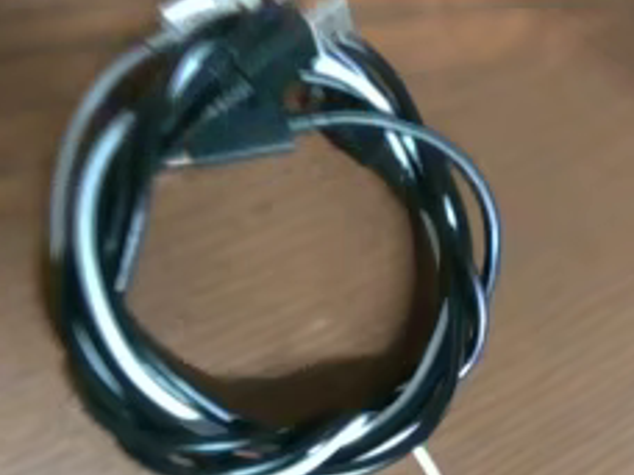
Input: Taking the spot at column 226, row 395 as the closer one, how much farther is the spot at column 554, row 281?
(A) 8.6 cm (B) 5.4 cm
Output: (B) 5.4 cm
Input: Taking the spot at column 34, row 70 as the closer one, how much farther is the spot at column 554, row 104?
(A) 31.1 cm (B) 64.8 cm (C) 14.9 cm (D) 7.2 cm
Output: (D) 7.2 cm
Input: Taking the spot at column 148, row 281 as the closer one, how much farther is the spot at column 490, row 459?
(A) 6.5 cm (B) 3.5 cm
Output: (B) 3.5 cm
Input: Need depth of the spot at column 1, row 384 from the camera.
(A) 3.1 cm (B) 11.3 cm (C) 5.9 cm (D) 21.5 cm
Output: (D) 21.5 cm
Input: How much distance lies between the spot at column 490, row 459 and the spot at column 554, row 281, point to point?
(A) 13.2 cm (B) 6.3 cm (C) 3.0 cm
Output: (B) 6.3 cm
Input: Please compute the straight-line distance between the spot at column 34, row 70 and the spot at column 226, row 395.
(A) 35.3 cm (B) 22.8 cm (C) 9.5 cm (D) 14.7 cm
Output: (C) 9.5 cm
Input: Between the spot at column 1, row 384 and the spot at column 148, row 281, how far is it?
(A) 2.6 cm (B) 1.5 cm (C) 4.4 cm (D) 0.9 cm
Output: (C) 4.4 cm
